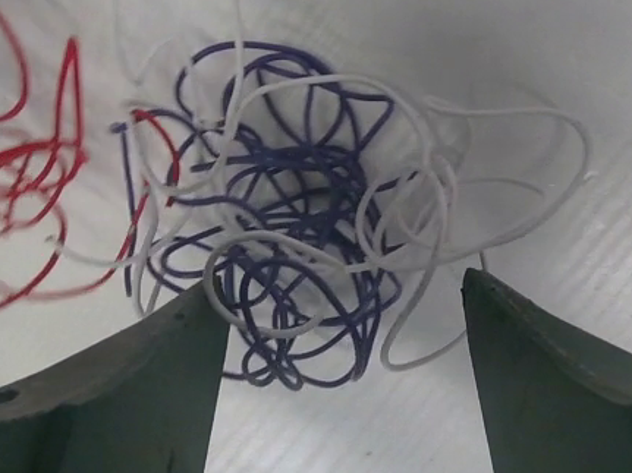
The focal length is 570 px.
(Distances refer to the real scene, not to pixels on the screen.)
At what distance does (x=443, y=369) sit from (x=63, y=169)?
0.461 feet

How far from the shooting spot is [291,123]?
0.560 ft

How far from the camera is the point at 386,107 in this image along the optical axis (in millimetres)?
163

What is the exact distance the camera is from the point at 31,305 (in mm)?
212

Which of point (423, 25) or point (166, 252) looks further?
point (166, 252)

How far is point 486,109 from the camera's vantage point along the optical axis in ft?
0.51

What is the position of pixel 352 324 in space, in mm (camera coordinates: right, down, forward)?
(11, 26, 173)

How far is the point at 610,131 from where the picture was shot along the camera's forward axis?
14.8cm

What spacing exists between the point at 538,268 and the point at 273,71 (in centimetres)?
9.6

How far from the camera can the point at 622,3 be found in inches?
5.52

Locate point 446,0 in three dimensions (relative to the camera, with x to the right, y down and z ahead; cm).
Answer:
(3.6, -6.4, 15.2)

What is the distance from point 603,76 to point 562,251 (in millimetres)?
49

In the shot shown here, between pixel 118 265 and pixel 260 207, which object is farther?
pixel 118 265

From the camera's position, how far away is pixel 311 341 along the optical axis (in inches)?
7.24

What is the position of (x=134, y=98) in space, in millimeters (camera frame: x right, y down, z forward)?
(-57, -44, 183)

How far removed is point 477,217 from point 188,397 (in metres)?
0.09

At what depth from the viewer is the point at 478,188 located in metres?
0.16

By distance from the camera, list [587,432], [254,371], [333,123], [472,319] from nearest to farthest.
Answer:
[587,432]
[472,319]
[333,123]
[254,371]

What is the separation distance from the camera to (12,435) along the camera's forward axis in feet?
0.19

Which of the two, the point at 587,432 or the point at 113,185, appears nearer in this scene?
the point at 587,432

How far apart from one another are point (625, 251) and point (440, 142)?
2.34 inches

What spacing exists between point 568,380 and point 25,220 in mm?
187

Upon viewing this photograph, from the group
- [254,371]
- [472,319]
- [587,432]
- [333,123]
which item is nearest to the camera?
[587,432]
